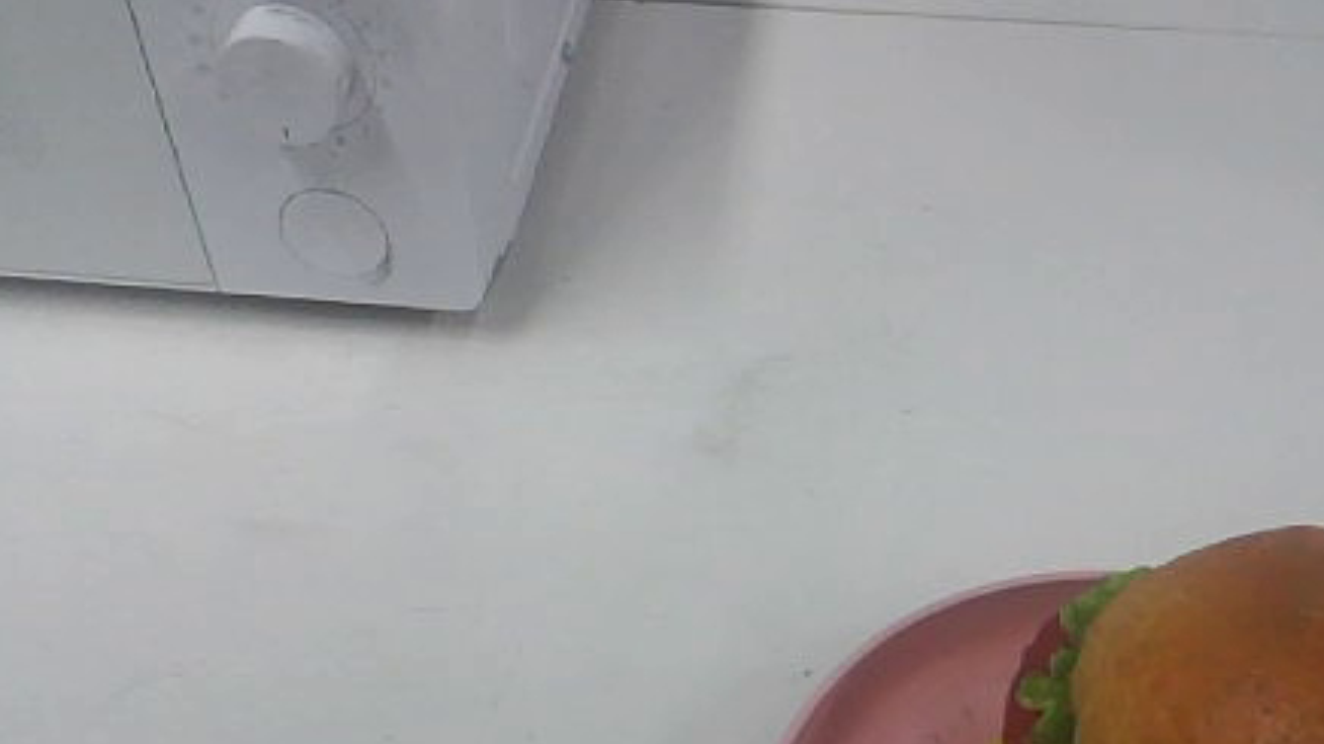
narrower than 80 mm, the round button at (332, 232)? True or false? true
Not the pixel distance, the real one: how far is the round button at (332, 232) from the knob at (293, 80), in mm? Taking depth into account, the round button at (332, 232) and the knob at (293, 80) are 67 mm apart.
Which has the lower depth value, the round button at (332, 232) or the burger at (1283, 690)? Of the two, the round button at (332, 232) and the burger at (1283, 690), the one nearest the camera is the burger.
